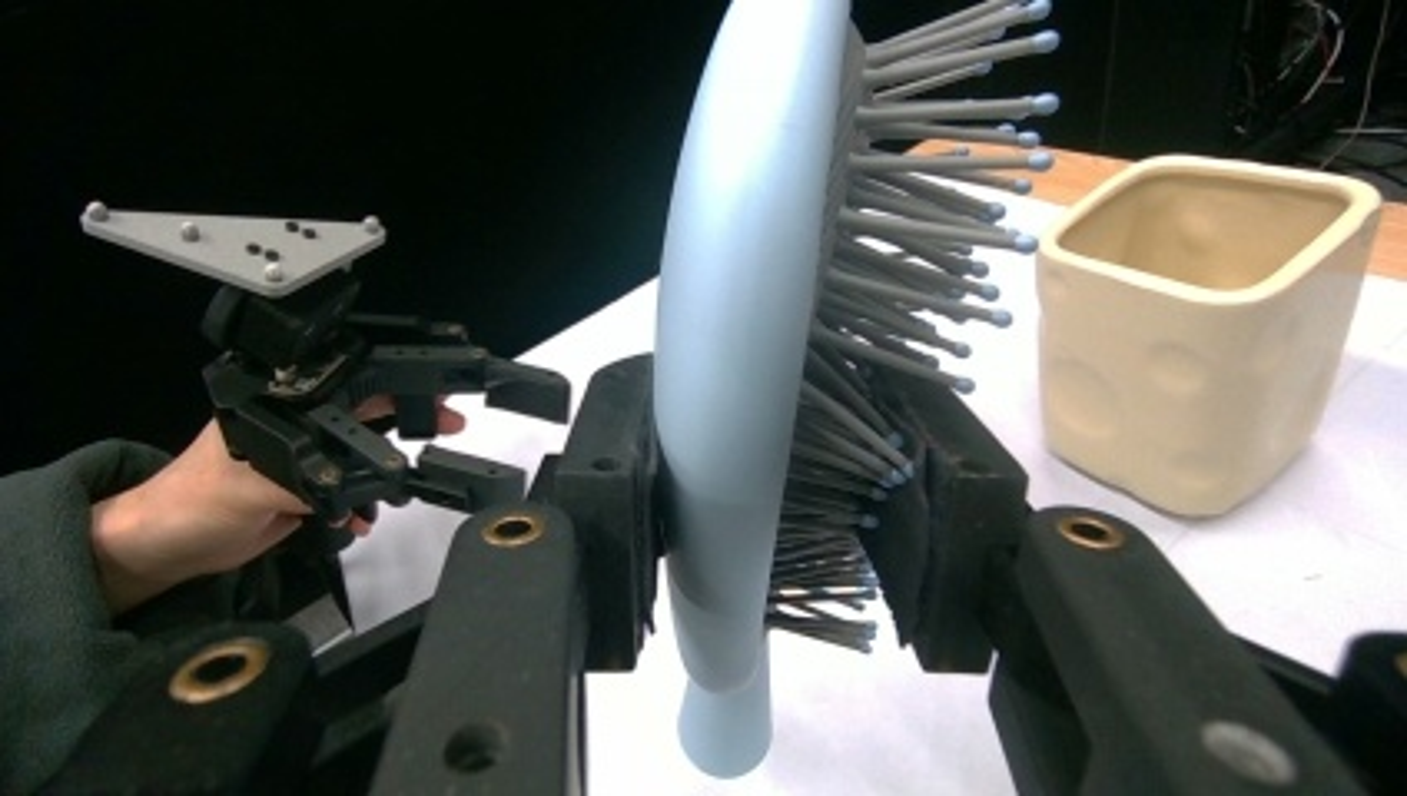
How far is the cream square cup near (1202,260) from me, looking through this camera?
approx. 28.6cm
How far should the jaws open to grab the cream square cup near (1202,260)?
approx. 10.3cm
